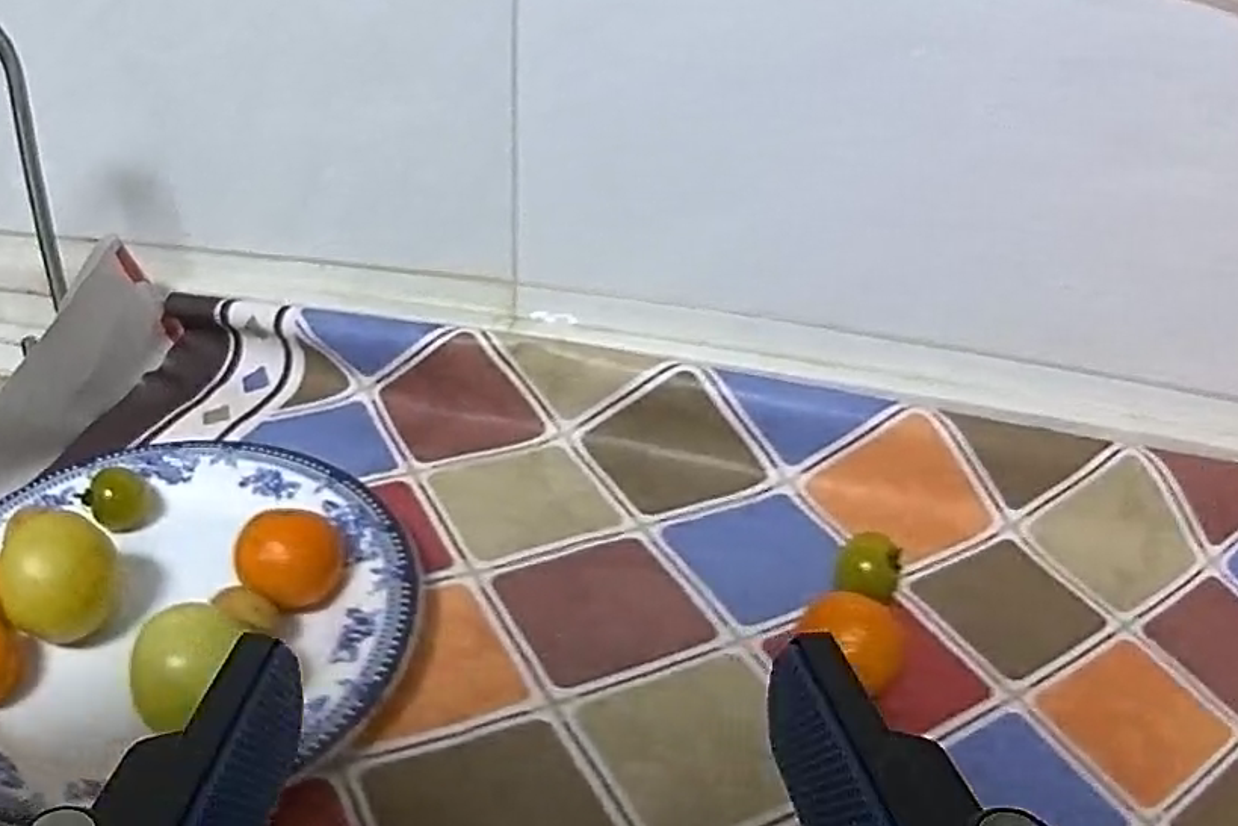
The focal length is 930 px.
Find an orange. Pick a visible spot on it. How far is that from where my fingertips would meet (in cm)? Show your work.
Where the fingertips would meet: pixel (542, 652), depth: about 12.9 cm
Orange: pixel (290, 554), depth: about 32.2 cm
Ahead = object depth - fingertip depth = 32.2 - 12.9 = 19.3 cm
Right of the fingertips: about -8.8 cm
Down from the fingertips: about 2.0 cm
Total distance = sqrt(ahead^2 + right^2 + down^2) = sqrt(19.3^2 + (-8.8)^2 + 2.0^2) = 21.3 cm
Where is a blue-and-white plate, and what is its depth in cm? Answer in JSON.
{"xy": [38, 752], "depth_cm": 26.3}
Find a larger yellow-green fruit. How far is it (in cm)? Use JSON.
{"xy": [55, 554], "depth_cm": 29.6}
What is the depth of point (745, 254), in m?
0.411
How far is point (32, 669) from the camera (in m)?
0.298
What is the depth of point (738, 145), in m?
0.387
